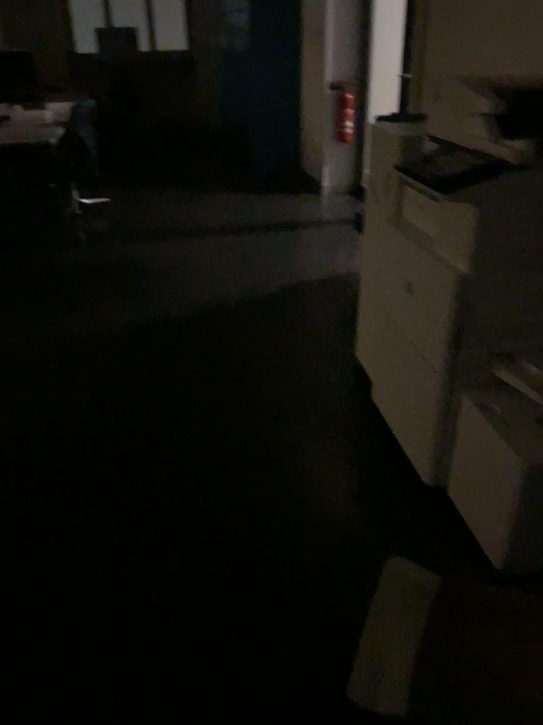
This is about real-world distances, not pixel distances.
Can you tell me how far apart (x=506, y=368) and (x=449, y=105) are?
80 cm

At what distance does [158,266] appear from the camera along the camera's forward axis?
3.98 meters

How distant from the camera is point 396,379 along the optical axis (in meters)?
1.98

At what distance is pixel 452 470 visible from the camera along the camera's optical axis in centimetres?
177

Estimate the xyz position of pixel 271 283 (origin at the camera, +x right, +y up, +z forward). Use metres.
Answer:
(0.01, 0.43, 3.61)

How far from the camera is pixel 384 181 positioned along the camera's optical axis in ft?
6.68

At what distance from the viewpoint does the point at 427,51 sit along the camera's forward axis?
10.0ft

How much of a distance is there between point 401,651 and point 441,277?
984 millimetres

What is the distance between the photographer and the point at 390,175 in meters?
2.05

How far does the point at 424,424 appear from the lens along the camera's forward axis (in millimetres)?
1859

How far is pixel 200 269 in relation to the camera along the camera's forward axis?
3906mm

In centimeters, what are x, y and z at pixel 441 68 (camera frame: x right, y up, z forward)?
(83, 139, 293)

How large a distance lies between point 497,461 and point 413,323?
0.47m

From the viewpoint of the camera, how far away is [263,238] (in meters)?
4.39

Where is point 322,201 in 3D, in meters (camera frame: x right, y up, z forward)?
(0.42, 1.23, 4.83)
